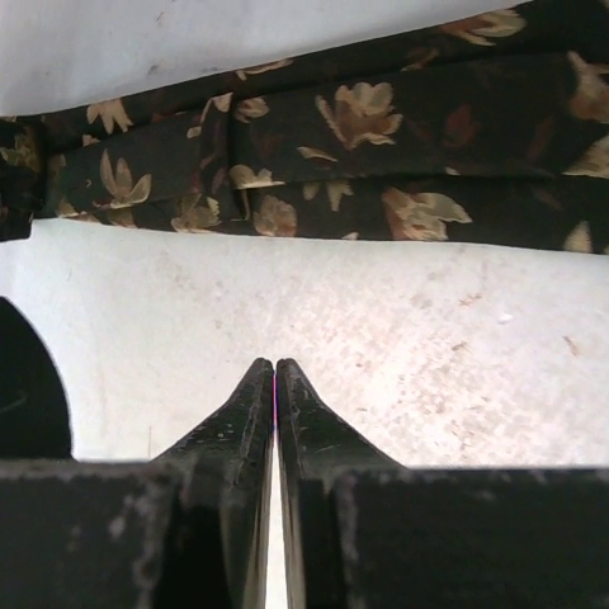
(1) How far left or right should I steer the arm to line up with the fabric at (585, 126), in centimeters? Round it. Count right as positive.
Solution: 9
